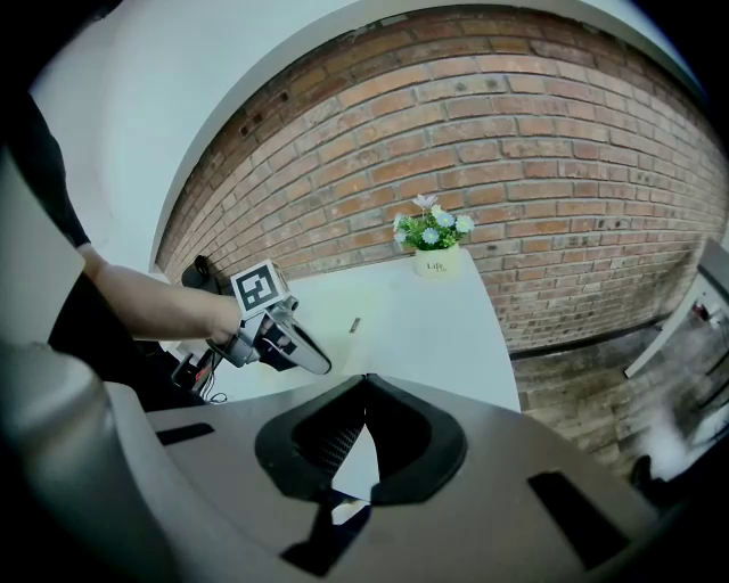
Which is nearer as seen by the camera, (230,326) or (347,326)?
(230,326)

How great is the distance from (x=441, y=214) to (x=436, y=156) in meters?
0.20

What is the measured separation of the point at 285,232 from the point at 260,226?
13.3cm

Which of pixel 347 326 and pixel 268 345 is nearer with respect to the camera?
pixel 268 345

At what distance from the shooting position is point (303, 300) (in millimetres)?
615

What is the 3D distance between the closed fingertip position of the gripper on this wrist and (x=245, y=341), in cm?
19.7

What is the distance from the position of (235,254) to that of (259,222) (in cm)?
32.1

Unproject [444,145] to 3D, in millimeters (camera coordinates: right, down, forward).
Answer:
(203, -380, 345)

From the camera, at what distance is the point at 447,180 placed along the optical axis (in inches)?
15.84

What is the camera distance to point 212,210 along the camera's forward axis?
64.1 centimetres

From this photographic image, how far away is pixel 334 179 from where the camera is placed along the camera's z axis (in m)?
0.47

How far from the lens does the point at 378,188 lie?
0.46 metres

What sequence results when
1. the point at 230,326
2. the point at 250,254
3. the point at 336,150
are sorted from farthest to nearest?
the point at 250,254 → the point at 336,150 → the point at 230,326

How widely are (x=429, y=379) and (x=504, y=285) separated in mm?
529

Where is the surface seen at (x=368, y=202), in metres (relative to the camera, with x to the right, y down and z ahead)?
(0.007, -0.277, 0.498)

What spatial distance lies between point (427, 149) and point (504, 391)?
54.7 cm

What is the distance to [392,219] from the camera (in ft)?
1.69

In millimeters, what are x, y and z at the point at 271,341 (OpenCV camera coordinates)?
(-136, 71, 226)

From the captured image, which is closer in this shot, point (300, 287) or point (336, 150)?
point (336, 150)

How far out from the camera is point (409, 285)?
0.46m

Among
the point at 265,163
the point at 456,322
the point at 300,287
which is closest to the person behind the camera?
the point at 456,322

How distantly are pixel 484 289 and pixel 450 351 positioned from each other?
180mm

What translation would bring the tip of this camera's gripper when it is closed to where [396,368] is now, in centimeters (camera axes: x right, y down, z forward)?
(6.2, 8.4, 18.7)

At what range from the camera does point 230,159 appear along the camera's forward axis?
18.48 inches

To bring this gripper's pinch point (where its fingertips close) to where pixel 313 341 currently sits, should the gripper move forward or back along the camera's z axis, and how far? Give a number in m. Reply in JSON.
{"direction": "forward", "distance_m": 0.193}

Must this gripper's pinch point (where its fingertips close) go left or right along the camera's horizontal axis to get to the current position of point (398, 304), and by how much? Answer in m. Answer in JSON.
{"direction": "right", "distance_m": 0.085}

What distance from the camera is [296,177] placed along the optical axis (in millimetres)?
488
